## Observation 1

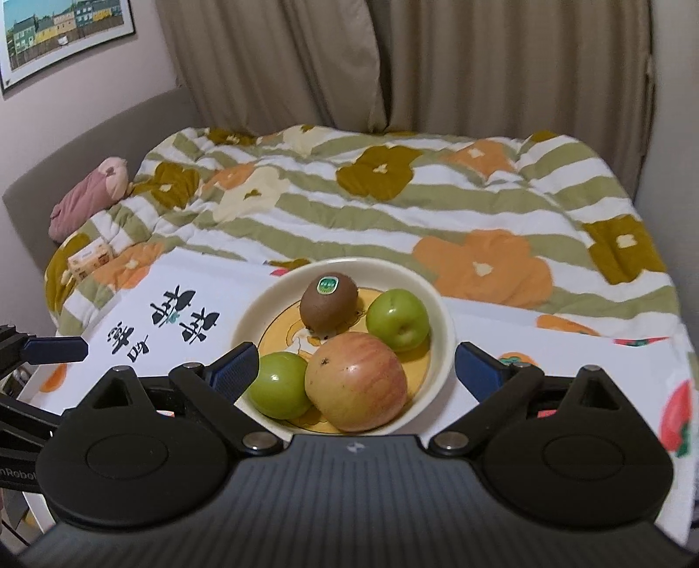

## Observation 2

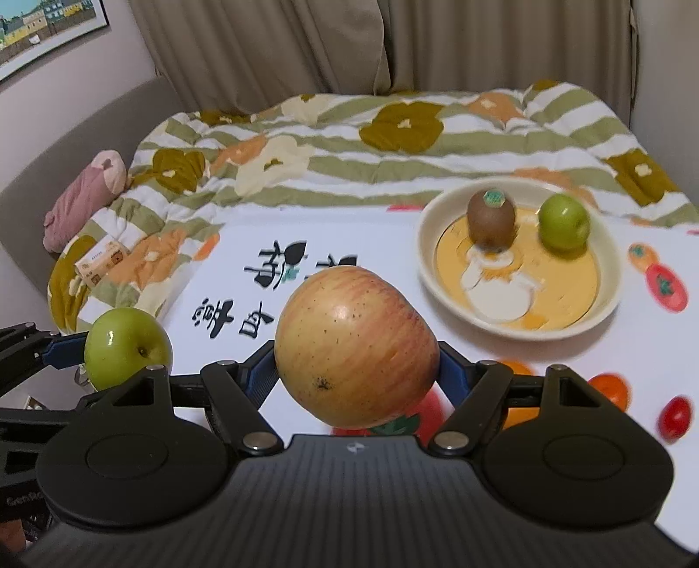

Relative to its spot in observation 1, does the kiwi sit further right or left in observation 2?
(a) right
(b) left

a

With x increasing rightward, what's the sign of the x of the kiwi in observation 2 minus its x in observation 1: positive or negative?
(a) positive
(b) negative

a

